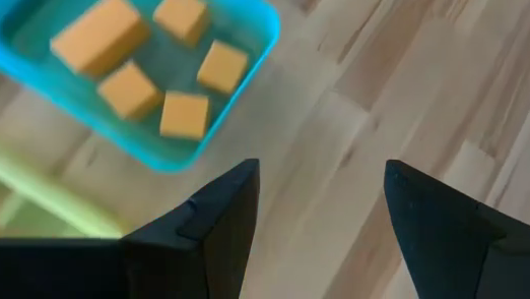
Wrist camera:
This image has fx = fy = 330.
1. Would you agree or disagree that, from the camera's view, the orange block seen at (129, 92) is not on the gripper's left?
[A] disagree
[B] agree
[A]
2. To get the orange block seen at (129, 92) out of the picture by the shortest sideways route, do I slide it left or right?
[A] left
[B] right
[A]
